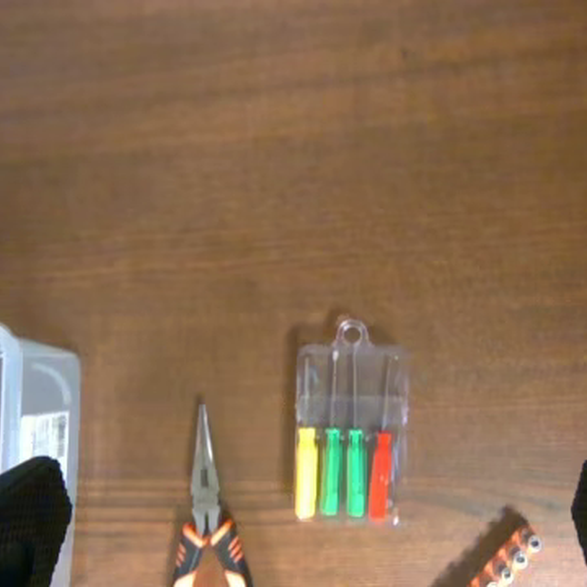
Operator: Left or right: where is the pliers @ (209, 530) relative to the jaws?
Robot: Left.
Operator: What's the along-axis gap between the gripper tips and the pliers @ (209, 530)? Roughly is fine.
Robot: 17 cm.
